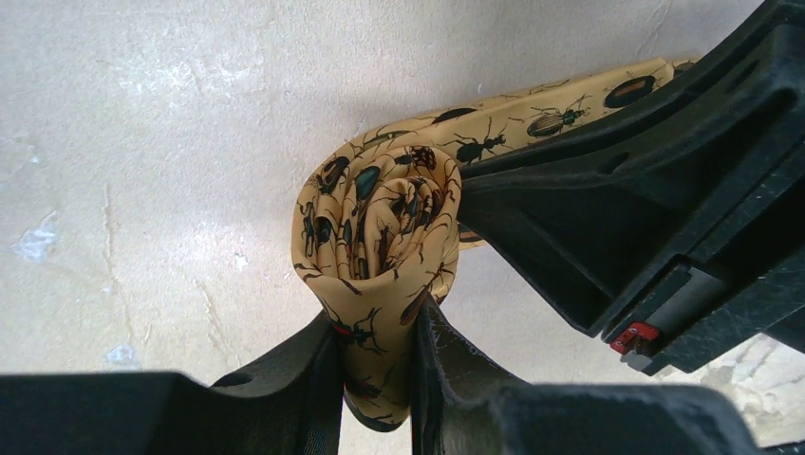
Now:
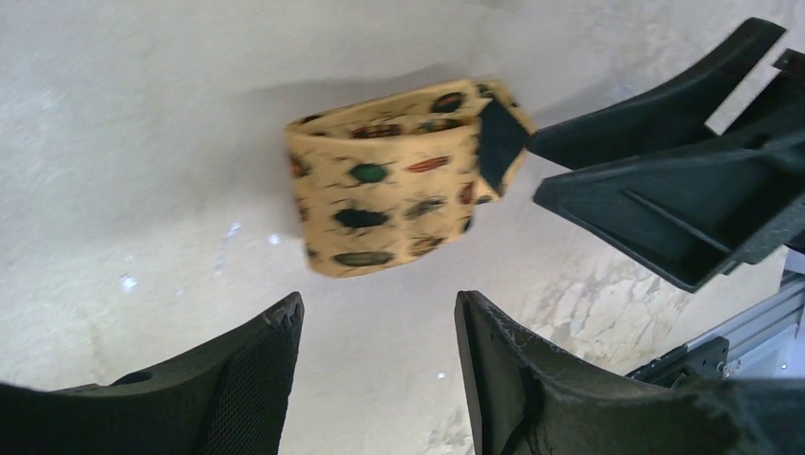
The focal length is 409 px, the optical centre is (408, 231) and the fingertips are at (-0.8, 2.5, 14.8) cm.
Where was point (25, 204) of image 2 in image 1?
[157, 179]
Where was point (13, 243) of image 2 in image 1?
[148, 214]
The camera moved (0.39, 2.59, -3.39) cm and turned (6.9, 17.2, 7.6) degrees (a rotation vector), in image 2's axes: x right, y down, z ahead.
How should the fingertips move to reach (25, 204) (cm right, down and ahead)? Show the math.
Match in image 1: (157, 179)
Lens distortion: small
Without the rotation = (157, 179) rotated by (-6.9, -17.2, -7.6) degrees = (-59, 274)
Disparity in x = -59 - 25 = -84 px
Pixels from centre = -59 - 408 = -467 px
Depth = (focal length * move right - pixels from centre * move ahead) / disparity = (409 * 0.39 - (-467) * (-3.39)) / (-84) = (159.51 - 1583.13) / (-84) = -1423.62 / (-84) = 16.9 cm
Right of the camera: about -16.1 cm
Down from the camera: about -1.1 cm
Offset = (right, down, depth) - fingertips = (-16.1, -1.1, 16.9) - (-0.8, 2.5, 14.8) = (-15.3, -3.6, 2.1) cm
Between the fingers? no
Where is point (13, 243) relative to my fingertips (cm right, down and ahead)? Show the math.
Match in image 1: (148, 214)
Lens distortion: small
Without the rotation = (148, 214) rotated by (-6.9, -17.2, -7.6) degrees = (-73, 321)
Disparity in x = -73 - 13 = -86 px
Pixels from centre = -73 - 408 = -481 px
Depth = (focal length * move right - pixels from centre * move ahead) / disparity = (409 * 0.39 - (-481) * (-3.39)) / (-86) = (159.51 - 1630.59) / (-86) = -1471.08 / (-86) = 17.1 cm
Right of the camera: about -16.7 cm
Down from the camera: about 0.5 cm
Offset = (right, down, depth) - fingertips = (-16.7, 0.5, 17.1) - (-0.8, 2.5, 14.8) = (-15.9, -2.0, 2.3) cm
Between the fingers? no
